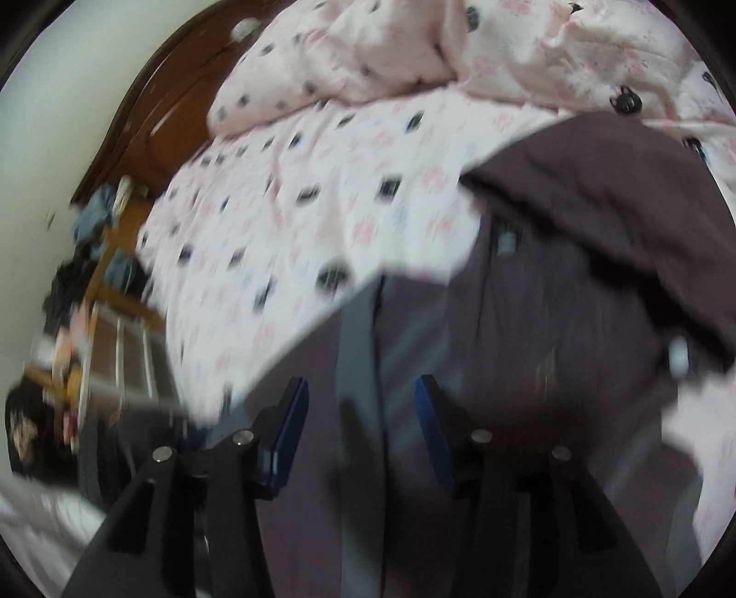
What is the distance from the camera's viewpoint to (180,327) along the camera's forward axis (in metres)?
0.356

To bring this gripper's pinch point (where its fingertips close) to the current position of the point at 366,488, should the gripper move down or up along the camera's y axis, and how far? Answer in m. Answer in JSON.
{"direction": "down", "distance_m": 0.062}

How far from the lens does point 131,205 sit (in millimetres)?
804

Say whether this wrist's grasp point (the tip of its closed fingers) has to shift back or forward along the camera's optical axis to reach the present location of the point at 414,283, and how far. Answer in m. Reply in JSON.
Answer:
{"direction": "forward", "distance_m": 0.044}

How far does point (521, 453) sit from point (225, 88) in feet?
2.825

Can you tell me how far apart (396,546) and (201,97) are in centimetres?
149.5

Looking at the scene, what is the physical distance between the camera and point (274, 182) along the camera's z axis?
39.2 centimetres

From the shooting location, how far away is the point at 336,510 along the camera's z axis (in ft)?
0.456

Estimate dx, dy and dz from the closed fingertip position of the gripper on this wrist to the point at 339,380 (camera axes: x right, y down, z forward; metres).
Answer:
(-0.014, 0.007, 0.040)

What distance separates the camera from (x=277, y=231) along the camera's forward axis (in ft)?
1.082

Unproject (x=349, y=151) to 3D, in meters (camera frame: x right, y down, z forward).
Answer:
(-0.014, -0.214, 0.339)

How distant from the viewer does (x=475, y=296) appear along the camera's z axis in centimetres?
14.1

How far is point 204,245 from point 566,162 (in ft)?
1.593

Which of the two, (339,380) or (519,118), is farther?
(519,118)

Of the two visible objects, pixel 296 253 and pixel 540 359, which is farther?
pixel 296 253

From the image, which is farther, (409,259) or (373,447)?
(409,259)

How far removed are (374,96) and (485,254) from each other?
14.47 inches

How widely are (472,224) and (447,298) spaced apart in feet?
0.270

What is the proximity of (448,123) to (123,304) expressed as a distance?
0.905 meters

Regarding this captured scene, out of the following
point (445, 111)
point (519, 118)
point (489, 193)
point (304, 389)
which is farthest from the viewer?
point (445, 111)

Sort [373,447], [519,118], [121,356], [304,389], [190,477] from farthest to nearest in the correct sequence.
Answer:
[121,356] > [519,118] > [373,447] > [304,389] > [190,477]

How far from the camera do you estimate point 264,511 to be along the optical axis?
0.531 ft

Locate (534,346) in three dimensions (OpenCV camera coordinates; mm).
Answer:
(92, 19, 129)

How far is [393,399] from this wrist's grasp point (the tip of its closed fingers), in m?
0.031

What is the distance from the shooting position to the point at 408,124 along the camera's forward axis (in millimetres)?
299

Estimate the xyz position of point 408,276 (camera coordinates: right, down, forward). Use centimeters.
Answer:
(3.2, -2.2, 18.6)

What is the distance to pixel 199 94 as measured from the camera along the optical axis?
831 millimetres
